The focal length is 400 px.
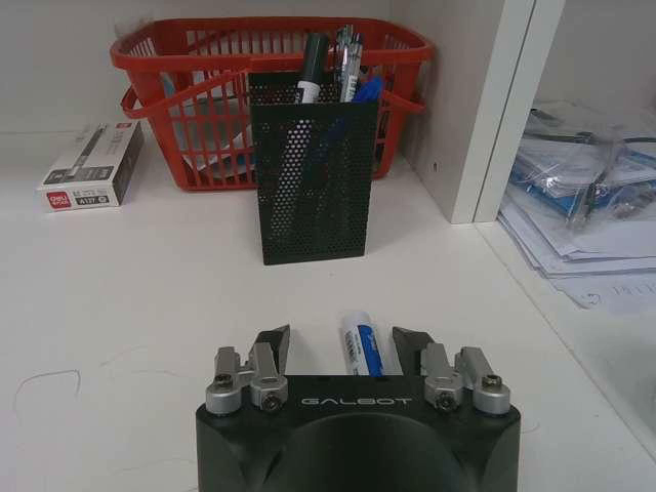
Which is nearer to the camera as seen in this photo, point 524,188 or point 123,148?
point 524,188

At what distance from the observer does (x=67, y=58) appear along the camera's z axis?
0.427m

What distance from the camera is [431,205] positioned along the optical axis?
0.330 meters

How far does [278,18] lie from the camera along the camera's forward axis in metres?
0.413

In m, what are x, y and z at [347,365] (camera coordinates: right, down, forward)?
(0.013, 0.061, 0.208)

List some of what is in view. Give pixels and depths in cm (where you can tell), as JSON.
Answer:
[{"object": "blue-and-white marker", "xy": [361, 347], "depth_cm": 20.1}, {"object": "black mesh pen holder", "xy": [310, 181]}]

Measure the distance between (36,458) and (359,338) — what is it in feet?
0.491

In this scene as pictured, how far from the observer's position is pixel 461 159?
29.4cm

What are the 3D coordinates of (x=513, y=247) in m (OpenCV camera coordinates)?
(0.136, 0.000, 0.285)

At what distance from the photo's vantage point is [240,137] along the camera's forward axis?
0.321 m

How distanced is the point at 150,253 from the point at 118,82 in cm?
28.0

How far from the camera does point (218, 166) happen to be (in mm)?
338

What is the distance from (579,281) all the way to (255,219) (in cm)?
22.7

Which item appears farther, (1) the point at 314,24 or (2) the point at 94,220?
(1) the point at 314,24

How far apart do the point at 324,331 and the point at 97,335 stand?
0.123 meters

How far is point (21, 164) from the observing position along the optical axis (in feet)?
1.211

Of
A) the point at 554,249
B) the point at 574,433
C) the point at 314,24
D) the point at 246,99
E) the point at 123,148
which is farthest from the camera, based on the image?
the point at 314,24

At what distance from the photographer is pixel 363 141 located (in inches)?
9.22
